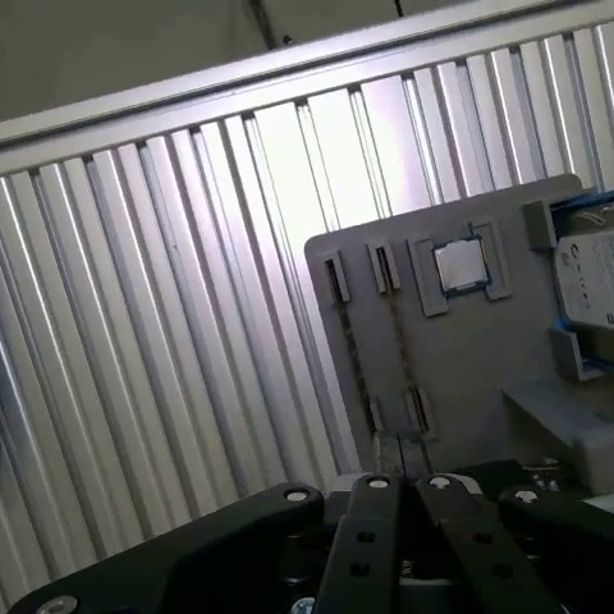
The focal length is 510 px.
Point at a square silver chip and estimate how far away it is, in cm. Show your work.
Pixel: (459, 259)
Edges: (455, 241), (467, 289)
Size in the image = sqrt((467 - 455)^2 + (289 - 241)^2) = 49 px
Real size: about 3.5 cm
Depth = focal length * real size / size in the image = 510 * 3.5 / 49 = 36.4 cm
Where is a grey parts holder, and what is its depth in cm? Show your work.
Pixel: (438, 301)
Edges: (343, 391), (564, 339)
Size in the image = sqrt((564 - 343)^2 + (391 - 339)^2) = 227 px
Real size: about 16.1 cm
Depth = focal length * real size / size in the image = 510 * 16.1 / 227 = 36.2 cm
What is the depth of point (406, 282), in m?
0.362
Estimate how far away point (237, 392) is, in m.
0.378
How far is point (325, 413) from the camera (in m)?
0.382
